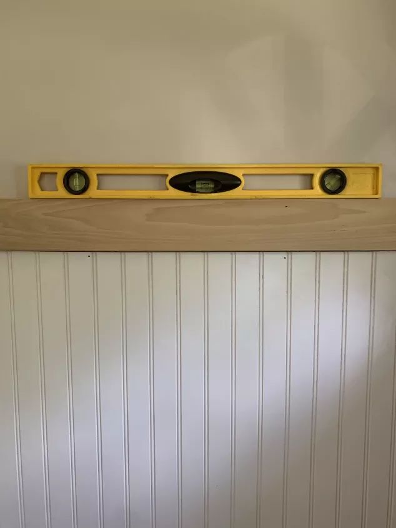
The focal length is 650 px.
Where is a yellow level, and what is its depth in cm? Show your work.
Pixel: (203, 180)
Edges: (29, 180), (381, 180)
Size in the image = 381 − 29 = 352 px
Physical size ≈ 61.0 cm
Depth = focal length × physical size ÷ size in the image = 650 × 61.0 ÷ 352 = 112.6 cm
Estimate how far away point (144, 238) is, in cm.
112.5
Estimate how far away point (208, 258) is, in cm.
113.9
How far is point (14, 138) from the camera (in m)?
1.128
